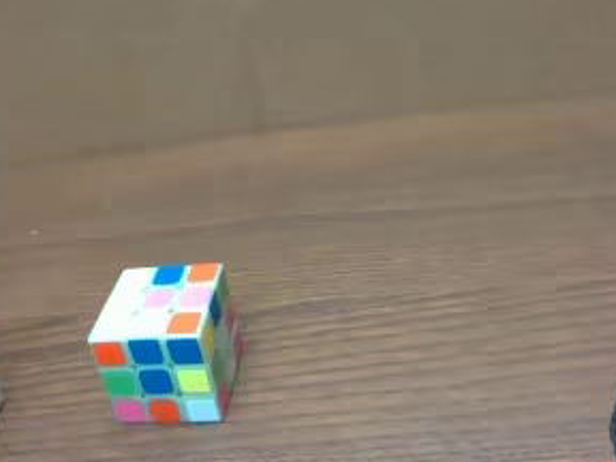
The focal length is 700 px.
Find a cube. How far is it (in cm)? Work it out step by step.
Position in the image: (165, 341)
Opposite edges: (165, 266), (165, 422)
Apparent size = 422 - 266 = 156 px
True size ≈ 7.7 cm
Depth = focal length × true size / apparent size = 700 × 7.7 / 156 = 34.6 cm
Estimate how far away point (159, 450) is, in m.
0.333
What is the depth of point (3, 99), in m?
0.648
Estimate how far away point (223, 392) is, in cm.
34.3
